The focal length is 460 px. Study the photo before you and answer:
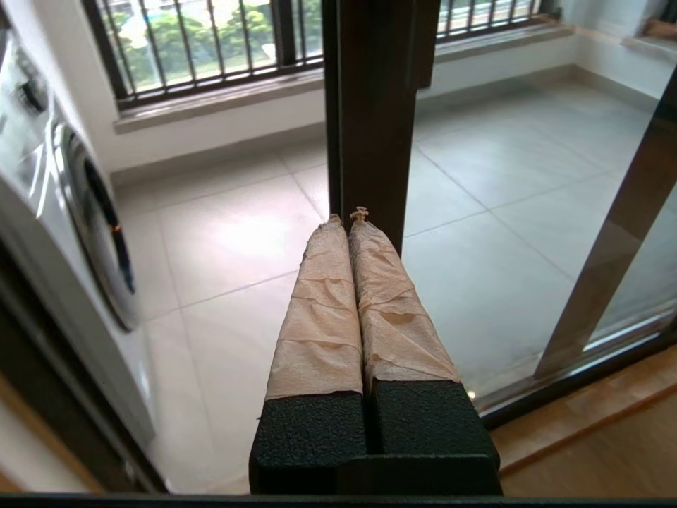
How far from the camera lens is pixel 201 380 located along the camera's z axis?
47.35 inches

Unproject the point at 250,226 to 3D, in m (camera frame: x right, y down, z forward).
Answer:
(-0.314, -0.094, 1.619)

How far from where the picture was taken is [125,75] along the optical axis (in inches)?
62.18

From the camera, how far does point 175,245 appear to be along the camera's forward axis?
154.8cm

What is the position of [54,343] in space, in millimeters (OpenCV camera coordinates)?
(-291, 93, 445)

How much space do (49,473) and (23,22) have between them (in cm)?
107.3

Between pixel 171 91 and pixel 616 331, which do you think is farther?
pixel 171 91

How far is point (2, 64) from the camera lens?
2.440ft

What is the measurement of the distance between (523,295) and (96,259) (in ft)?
3.971

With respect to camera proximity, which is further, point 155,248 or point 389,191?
point 155,248

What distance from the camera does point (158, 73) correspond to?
1.632m

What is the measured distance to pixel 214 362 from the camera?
4.082 ft

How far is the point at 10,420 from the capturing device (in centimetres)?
38.3

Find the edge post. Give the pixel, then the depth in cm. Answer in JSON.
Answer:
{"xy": [373, 127], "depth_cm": 43.7}

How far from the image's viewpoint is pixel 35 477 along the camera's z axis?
1.329ft

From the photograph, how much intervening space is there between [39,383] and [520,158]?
6.395ft

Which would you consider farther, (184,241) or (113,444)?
(184,241)

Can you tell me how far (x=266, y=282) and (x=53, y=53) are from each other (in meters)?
0.940
